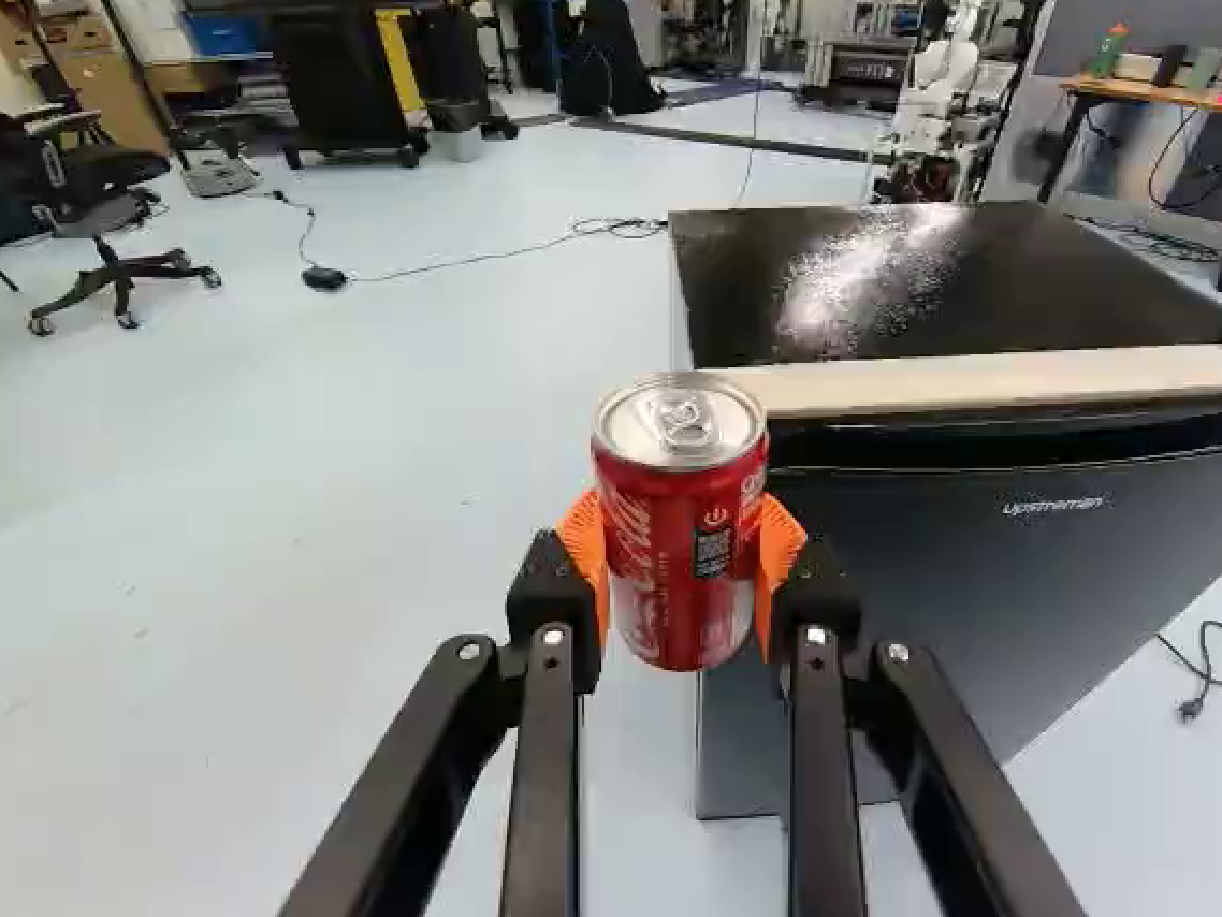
The red drink can seen at [684, 535] width? Roughly is fine.
=> Measured across, the red drink can seen at [684, 535] comes to 0.05 m.
Need to know the nearer one: the light strip seen at [1014, 383] or the red drink can seen at [684, 535].
=> Looking at the light strip seen at [1014, 383] and the red drink can seen at [684, 535], the camera sits closer to the red drink can.
how long is the red drink can seen at [684, 535] actually, not in the image
Roughly is fine.
=> The maximum extent of the red drink can seen at [684, 535] is roughly 0.12 m.
Estimate the distance that separates the red drink can seen at [684, 535] and the silver lid seen at [684, 419]. Roughly is fine.
=> The red drink can seen at [684, 535] and the silver lid seen at [684, 419] sit about 0.04 m from each other.
